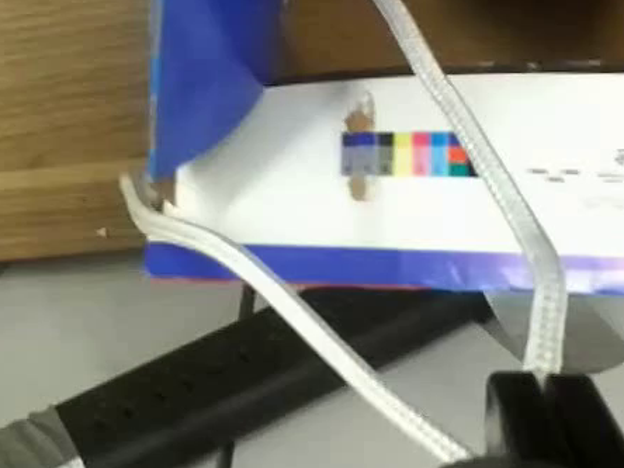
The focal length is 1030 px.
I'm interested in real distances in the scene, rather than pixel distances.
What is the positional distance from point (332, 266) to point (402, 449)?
0.628 feet

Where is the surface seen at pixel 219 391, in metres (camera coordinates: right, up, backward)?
(-0.040, -0.069, -0.450)

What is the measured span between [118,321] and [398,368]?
6.08 inches

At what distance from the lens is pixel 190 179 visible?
0.930 ft

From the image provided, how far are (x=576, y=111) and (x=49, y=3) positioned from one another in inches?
11.16

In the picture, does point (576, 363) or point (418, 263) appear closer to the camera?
point (418, 263)

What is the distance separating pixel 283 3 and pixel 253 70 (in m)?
0.02

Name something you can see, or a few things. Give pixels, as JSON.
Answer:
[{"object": "white rope", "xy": [489, 170]}]

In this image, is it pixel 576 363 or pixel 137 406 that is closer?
pixel 137 406

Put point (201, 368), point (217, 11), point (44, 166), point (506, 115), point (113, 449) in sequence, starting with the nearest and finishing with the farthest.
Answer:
point (217, 11) → point (506, 115) → point (113, 449) → point (201, 368) → point (44, 166)

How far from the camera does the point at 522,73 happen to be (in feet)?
0.98

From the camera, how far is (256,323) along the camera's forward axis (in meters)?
0.48

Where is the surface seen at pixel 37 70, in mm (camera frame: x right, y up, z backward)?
(-130, 77, -505)

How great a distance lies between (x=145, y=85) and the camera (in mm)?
506

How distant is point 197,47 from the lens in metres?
0.26

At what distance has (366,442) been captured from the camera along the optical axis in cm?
45.3

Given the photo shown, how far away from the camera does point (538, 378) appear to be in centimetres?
16.0

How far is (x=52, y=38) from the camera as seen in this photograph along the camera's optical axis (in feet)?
1.62
